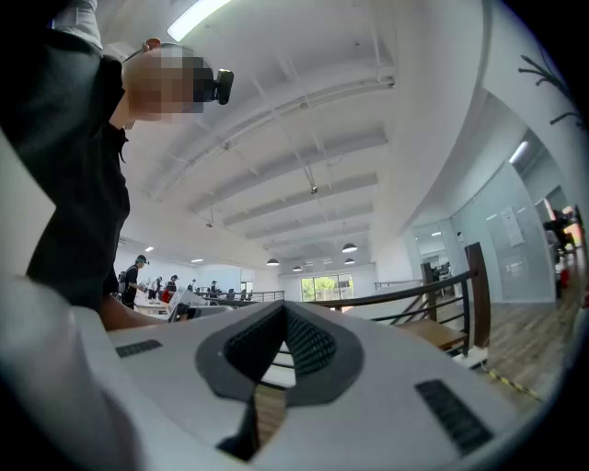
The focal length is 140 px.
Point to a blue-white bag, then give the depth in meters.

Blue-white bag not found.

